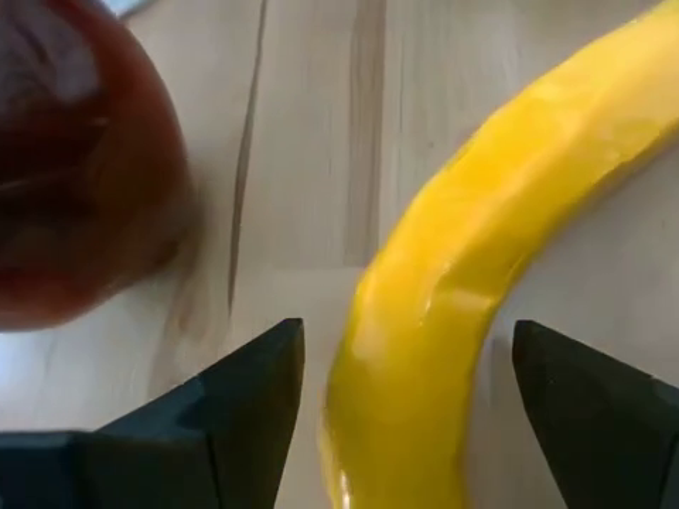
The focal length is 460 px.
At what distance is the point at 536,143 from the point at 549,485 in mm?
85

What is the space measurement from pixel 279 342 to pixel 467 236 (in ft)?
0.154

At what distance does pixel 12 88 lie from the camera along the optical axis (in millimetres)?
84

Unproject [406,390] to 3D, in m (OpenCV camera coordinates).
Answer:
(0.015, 0.030, 0.099)

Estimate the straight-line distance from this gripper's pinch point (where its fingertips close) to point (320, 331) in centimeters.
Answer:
3.3

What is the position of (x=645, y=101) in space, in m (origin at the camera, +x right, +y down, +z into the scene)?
(0.073, -0.037, 0.104)

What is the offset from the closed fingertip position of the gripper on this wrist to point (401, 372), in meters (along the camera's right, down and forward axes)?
(-0.004, 0.006, -0.009)

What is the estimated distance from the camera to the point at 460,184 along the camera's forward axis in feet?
0.350

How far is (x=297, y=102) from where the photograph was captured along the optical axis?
15.5cm

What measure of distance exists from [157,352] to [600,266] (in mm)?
131

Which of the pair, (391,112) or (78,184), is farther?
(391,112)

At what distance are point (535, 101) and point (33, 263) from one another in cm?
11.5

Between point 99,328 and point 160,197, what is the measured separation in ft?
0.185

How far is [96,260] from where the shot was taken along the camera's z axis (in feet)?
0.337

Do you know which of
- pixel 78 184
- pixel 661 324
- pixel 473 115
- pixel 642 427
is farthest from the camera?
pixel 473 115

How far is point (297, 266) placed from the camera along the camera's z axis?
0.139m

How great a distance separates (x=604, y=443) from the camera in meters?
0.069

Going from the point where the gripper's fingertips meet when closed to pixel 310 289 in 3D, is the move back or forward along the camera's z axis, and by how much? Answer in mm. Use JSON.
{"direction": "forward", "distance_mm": 28}

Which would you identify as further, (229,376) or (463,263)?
(463,263)

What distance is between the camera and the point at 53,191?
90mm

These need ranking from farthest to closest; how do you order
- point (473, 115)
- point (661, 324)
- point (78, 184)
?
point (473, 115)
point (661, 324)
point (78, 184)

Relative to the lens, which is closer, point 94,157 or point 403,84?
point 94,157

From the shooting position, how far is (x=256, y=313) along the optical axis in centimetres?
13.7

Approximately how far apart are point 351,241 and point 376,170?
0.024m

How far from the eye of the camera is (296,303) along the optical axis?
5.35 inches

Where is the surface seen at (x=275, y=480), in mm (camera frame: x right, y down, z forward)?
(-12, 42, 85)

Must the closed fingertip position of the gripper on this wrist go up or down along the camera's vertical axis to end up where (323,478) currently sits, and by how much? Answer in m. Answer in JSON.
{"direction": "down", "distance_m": 0.040}
